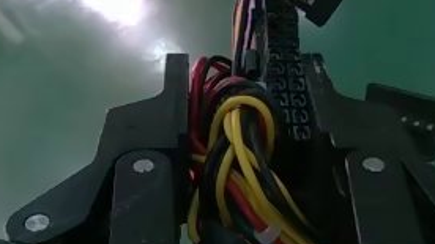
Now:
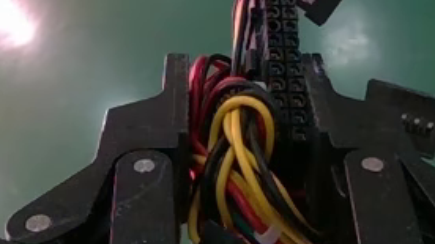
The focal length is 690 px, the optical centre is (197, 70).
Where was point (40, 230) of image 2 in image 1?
on the gripper
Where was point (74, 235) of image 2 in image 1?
on the gripper
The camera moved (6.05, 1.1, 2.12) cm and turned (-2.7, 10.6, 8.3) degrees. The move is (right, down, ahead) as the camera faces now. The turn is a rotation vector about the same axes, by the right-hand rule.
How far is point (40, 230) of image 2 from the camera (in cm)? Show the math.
Match in image 1: it moves with the camera, so can't triangulate
Depth ≈ 9.5 cm
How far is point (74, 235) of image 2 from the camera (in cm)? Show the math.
Match in image 1: it moves with the camera, so can't triangulate
Depth ≈ 9.7 cm
